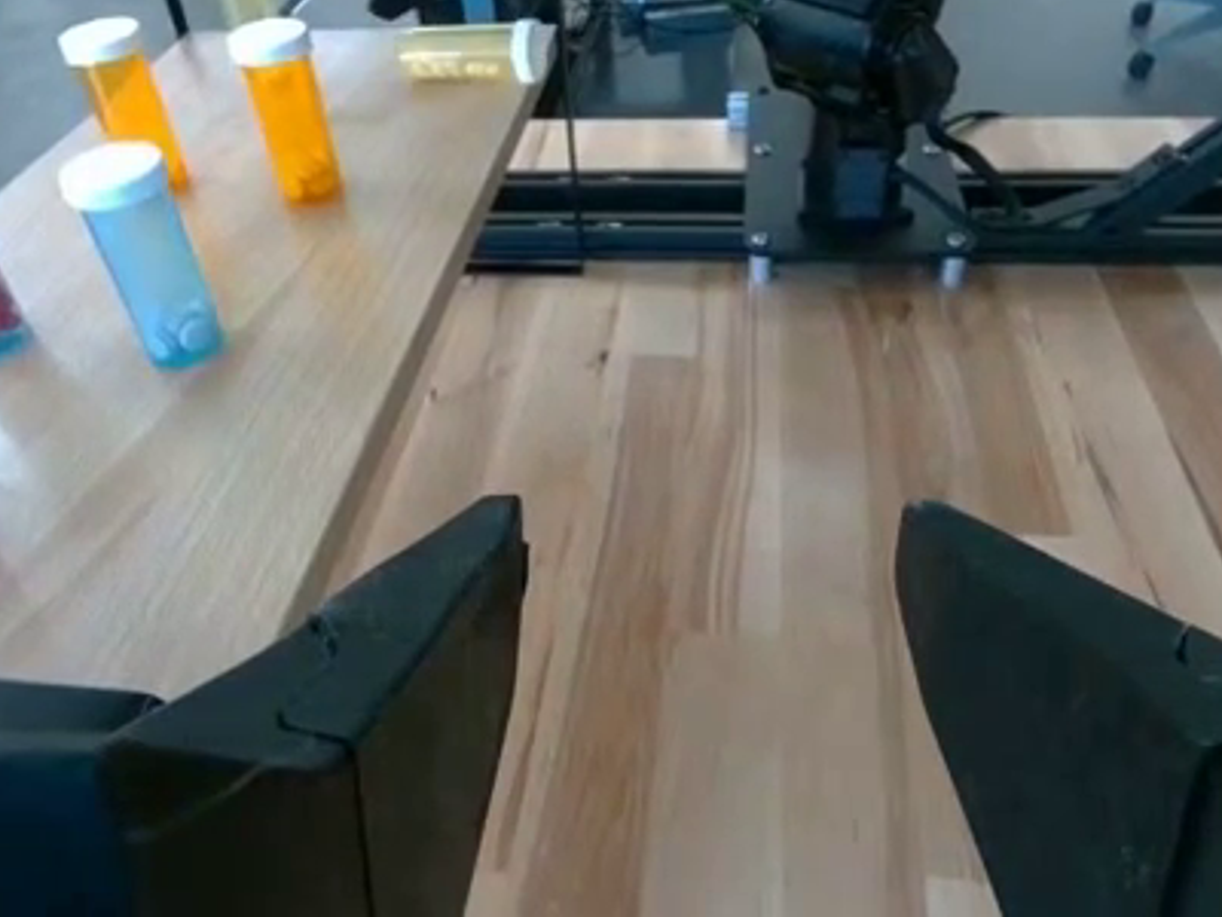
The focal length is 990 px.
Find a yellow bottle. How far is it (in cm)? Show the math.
Pixel: (270, 44)
Edges: (262, 22), (321, 199)
Apparent span = sqrt((321 - 262)^2 + (199 - 22)^2) = 187 px
True span ≈ 6.3 cm
Depth = focal length * true span / apparent span = 990 * 6.3 / 187 = 33.4 cm
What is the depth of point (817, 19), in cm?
49.3
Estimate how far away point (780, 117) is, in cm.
65.7
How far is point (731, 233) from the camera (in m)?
0.570
